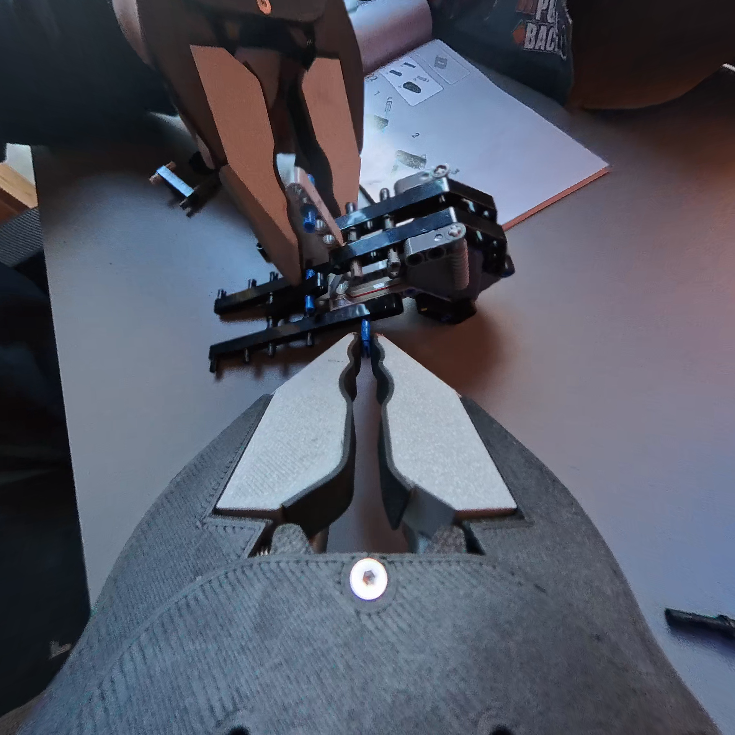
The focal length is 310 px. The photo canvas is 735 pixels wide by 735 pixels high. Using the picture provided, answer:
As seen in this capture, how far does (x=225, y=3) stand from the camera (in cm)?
12.0

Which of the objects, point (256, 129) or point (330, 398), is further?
point (256, 129)

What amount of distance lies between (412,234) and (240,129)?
0.091 meters

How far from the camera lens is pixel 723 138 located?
0.180 metres

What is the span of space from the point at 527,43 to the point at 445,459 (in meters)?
0.285

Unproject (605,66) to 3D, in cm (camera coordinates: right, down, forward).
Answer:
(14.8, -18.7, 19.1)

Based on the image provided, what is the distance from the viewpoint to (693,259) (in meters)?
0.159

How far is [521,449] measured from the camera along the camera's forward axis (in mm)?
78

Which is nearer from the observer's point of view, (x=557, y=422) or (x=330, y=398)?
(x=330, y=398)

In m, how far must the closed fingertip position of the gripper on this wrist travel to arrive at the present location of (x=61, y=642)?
0.354

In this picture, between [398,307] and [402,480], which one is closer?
[402,480]

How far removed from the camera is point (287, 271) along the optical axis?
162mm

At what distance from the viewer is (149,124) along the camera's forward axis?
295mm

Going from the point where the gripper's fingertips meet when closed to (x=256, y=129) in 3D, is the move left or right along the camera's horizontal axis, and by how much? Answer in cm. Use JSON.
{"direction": "left", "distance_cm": 4.9}

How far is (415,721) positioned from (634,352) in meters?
0.172

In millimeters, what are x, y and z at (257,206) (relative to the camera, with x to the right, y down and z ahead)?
(-52, -76, 145)

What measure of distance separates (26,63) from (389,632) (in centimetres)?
42.2

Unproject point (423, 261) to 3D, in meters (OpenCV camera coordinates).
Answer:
(0.022, -0.040, 0.118)

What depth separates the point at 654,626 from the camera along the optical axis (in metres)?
0.113

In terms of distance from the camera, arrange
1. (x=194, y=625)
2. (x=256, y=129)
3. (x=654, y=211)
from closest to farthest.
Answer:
(x=194, y=625)
(x=256, y=129)
(x=654, y=211)

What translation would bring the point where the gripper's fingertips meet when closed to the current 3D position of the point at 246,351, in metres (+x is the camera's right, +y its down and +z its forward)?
(-0.071, 0.005, 0.028)

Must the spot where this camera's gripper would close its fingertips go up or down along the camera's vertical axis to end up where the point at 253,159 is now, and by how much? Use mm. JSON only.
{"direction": "up", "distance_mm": 80}

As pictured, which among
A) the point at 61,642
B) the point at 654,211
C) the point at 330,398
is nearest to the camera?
the point at 330,398

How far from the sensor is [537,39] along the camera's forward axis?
19.9 cm

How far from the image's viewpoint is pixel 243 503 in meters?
0.065

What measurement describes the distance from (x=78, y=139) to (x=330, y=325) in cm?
36.2
